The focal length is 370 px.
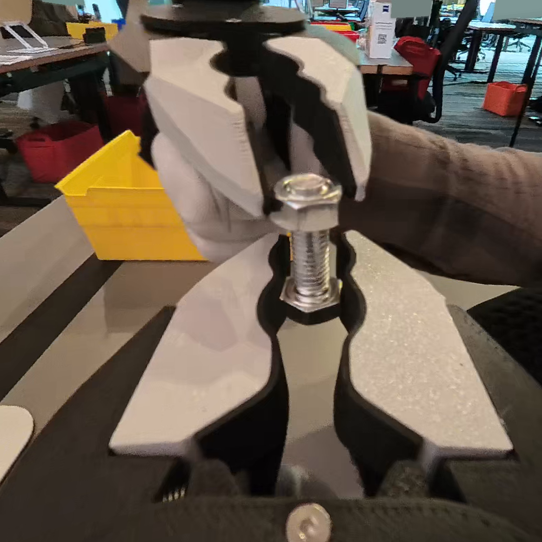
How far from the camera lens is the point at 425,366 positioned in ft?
0.241

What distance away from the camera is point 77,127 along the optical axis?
2686mm

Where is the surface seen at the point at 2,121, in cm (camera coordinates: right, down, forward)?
(-242.1, -137.4, 373.6)

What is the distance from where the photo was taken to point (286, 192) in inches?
3.39

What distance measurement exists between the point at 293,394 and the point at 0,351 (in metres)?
0.275

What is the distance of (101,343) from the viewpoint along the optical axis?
378 millimetres

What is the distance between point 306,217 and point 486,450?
5.6 cm

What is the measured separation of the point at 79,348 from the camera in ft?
1.231

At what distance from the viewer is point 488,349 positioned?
7.6 centimetres

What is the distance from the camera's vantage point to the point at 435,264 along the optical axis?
0.283 metres

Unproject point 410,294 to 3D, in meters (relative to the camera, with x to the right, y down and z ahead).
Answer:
(0.037, 0.006, 0.093)

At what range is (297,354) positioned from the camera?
352mm

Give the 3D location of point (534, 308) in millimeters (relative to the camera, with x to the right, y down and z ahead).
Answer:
(272, 38, 355)

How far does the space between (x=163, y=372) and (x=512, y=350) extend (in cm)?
34.2

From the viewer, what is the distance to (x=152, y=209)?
16.91 inches

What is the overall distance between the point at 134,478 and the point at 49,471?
1.4cm
